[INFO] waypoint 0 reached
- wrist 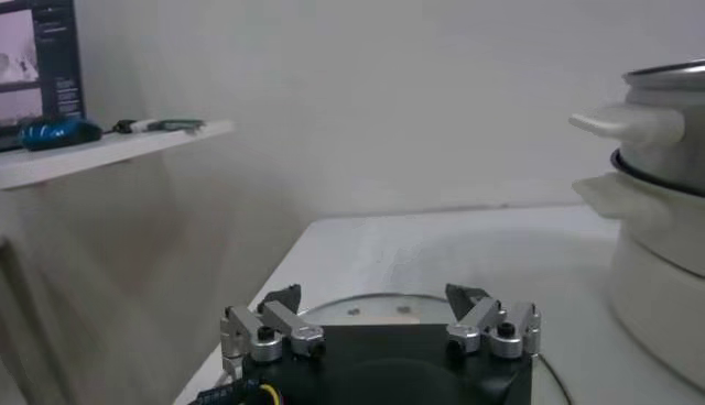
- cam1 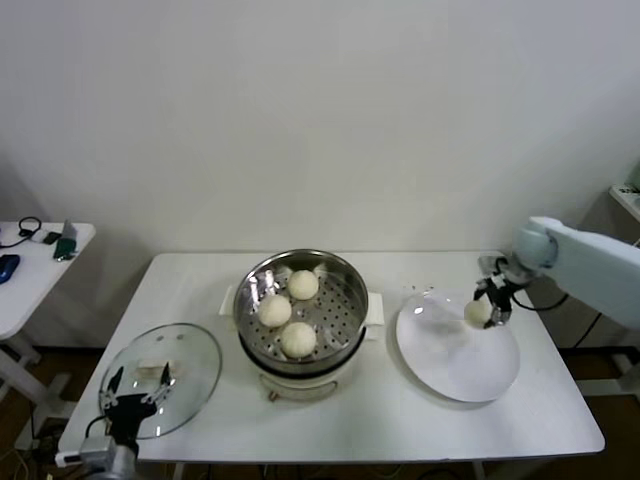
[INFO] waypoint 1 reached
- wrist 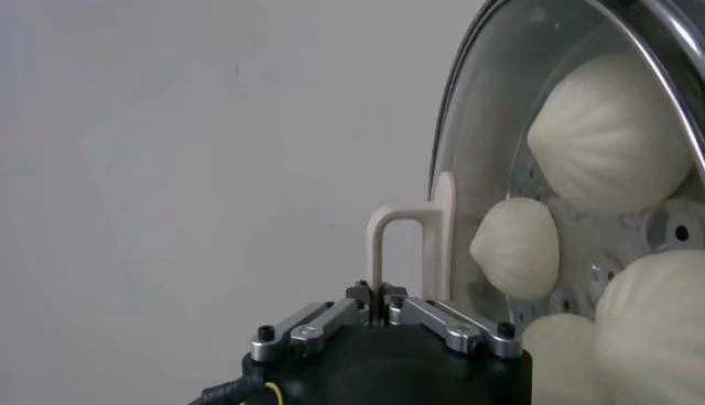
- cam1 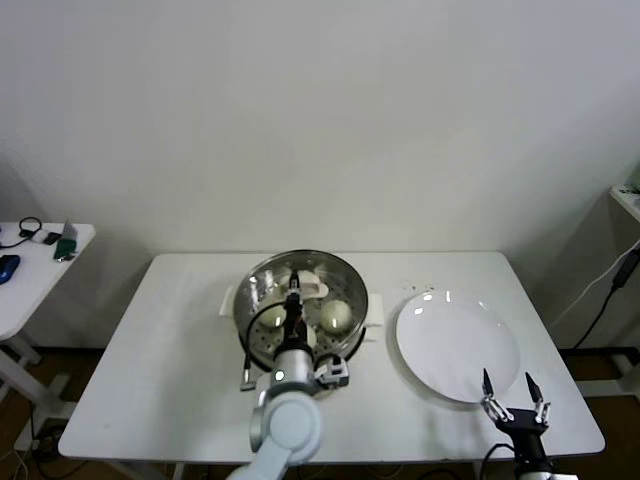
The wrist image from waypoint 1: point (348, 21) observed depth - 49.8 cm
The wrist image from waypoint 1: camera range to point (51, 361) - 56.9 cm
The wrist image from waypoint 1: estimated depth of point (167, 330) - 56.7 cm
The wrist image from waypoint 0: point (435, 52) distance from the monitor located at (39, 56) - 69.2 cm
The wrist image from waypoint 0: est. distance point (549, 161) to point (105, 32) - 85.6 cm
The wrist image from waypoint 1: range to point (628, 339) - 14.3 cm
